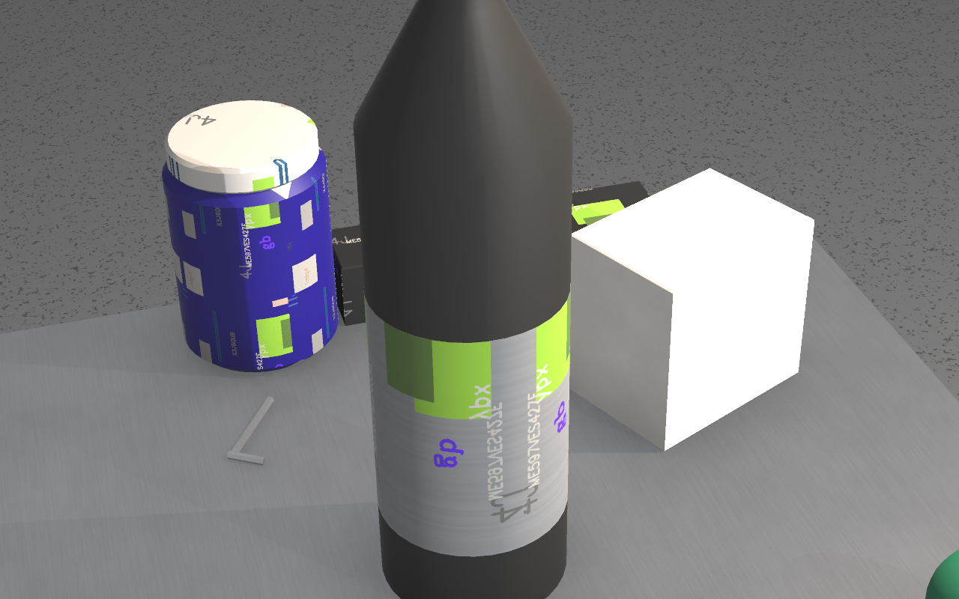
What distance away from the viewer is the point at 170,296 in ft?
8.092

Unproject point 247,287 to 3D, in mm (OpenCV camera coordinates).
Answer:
(-123, -6, 896)

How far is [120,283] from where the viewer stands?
98.38 inches

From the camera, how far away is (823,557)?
802 mm

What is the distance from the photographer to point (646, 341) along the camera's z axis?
0.846 metres

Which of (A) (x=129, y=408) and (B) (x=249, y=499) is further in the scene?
(A) (x=129, y=408)

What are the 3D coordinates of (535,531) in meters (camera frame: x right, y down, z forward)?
(0.025, 0.103, 0.753)

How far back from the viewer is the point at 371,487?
0.851 m

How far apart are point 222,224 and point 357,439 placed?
0.131m

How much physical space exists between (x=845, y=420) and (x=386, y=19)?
2477mm

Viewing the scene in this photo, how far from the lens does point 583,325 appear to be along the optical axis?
2.898ft

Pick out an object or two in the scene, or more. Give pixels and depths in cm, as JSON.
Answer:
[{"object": "hex key", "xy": [246, 435], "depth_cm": 88.2}]

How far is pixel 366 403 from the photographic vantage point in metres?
0.909

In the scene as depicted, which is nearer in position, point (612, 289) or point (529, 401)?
point (529, 401)

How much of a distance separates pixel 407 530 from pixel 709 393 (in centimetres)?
20.0

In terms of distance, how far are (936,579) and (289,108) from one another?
1.374ft

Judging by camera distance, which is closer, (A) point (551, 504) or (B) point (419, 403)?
(B) point (419, 403)

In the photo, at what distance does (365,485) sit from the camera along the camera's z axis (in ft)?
2.794
